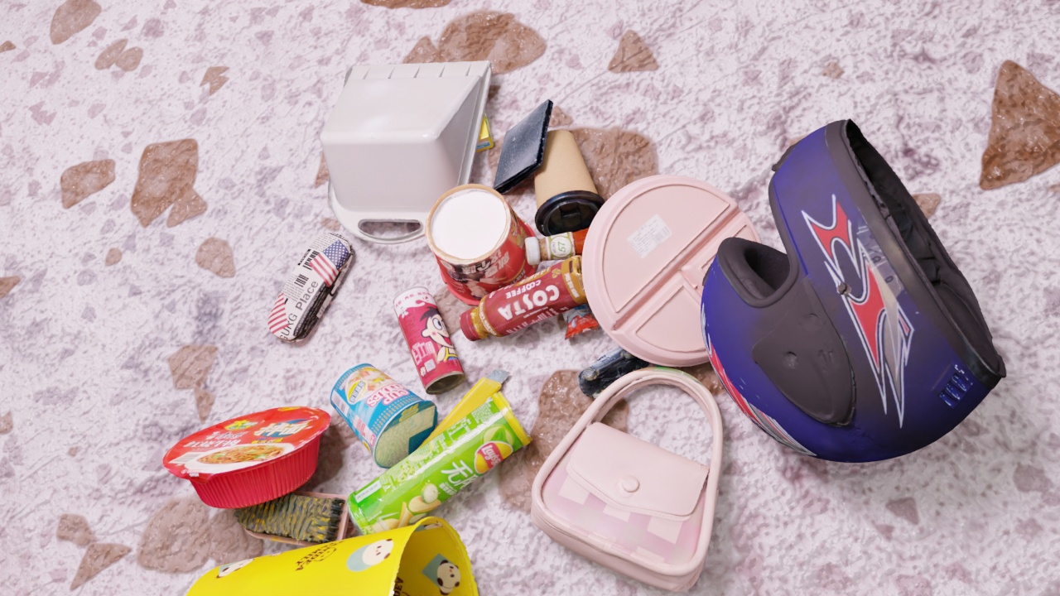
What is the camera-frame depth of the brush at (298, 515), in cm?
90.6
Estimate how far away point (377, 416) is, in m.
0.875
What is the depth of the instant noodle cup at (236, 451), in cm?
90.3
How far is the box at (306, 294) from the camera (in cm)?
103.5
